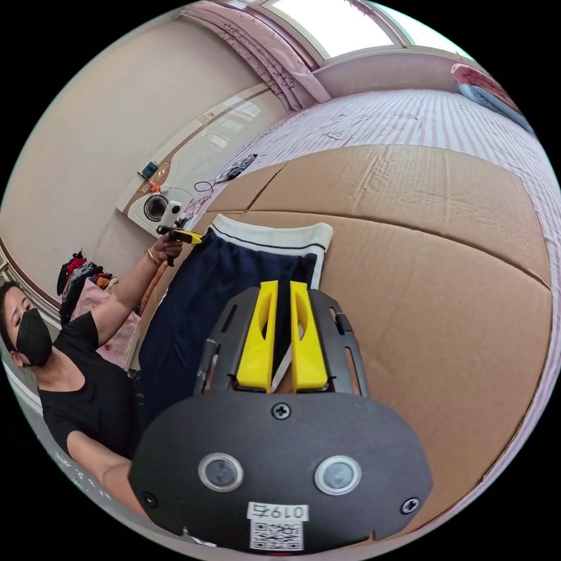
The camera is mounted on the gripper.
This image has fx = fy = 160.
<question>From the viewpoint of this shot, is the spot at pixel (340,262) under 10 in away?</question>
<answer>Yep.</answer>
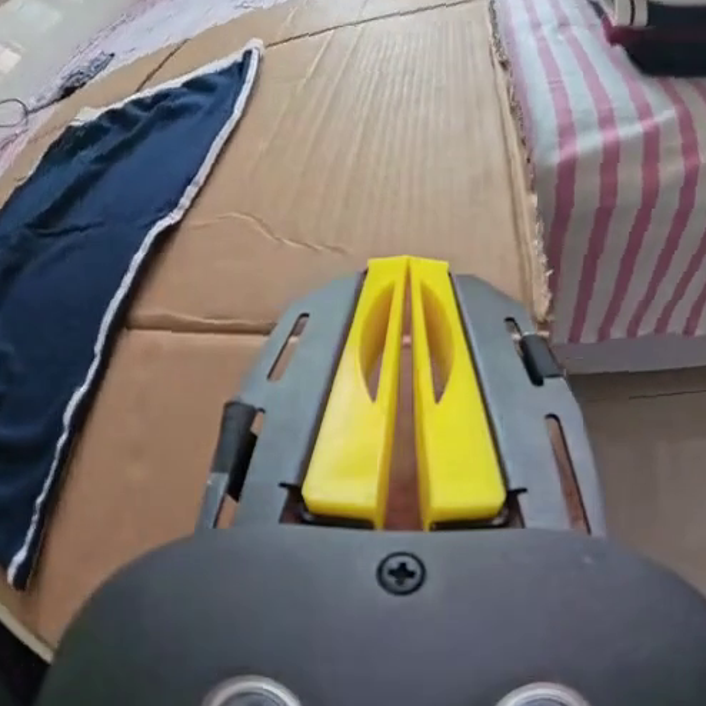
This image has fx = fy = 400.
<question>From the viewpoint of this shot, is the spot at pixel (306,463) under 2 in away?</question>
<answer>Nope.</answer>
